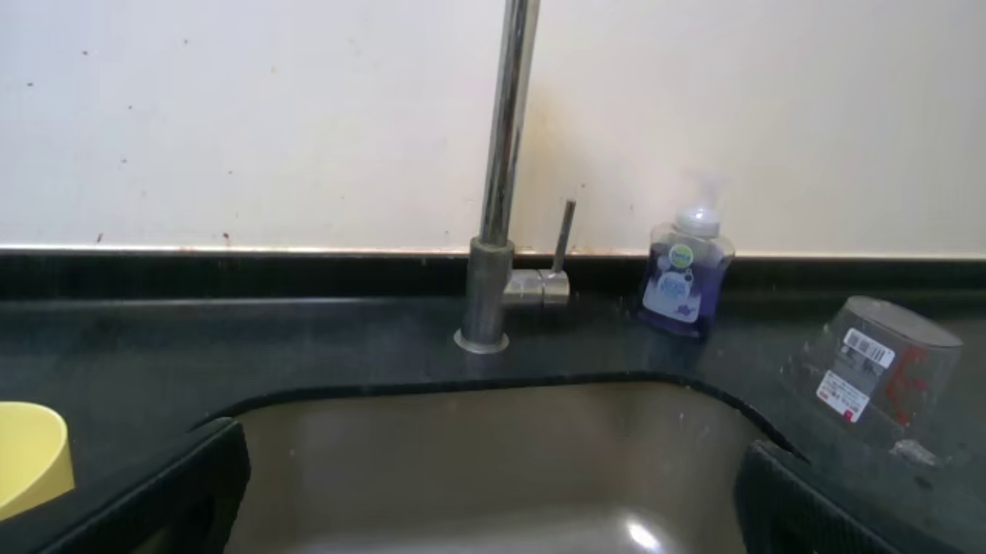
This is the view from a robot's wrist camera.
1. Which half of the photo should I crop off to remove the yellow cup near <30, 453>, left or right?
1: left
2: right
1
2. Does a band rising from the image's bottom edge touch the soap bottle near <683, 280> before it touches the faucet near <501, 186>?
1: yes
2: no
1
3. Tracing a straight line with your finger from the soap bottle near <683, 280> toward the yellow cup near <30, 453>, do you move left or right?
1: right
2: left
2
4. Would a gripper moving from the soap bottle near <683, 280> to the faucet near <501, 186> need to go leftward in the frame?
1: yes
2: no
1
